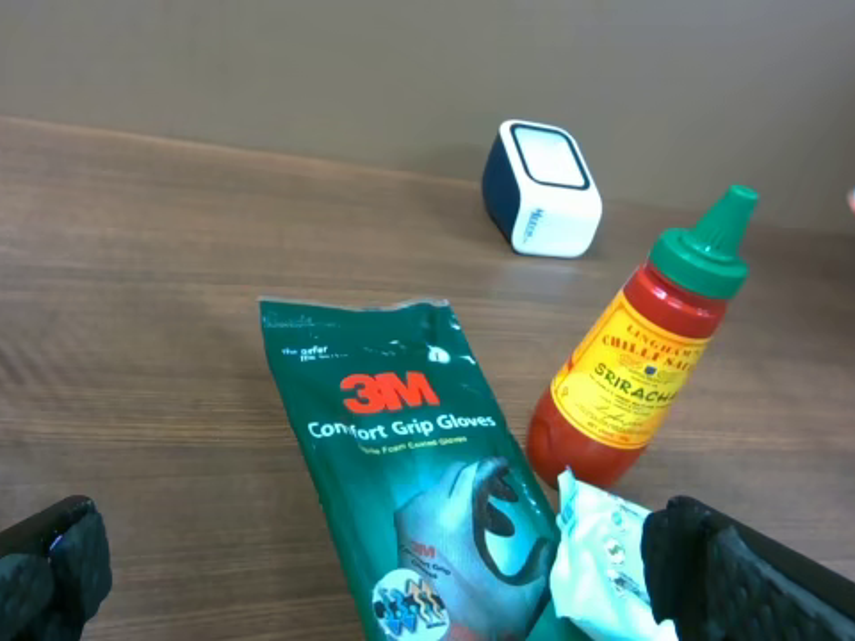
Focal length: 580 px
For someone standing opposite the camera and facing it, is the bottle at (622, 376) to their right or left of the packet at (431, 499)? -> left
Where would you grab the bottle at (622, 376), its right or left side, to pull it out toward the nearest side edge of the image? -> right
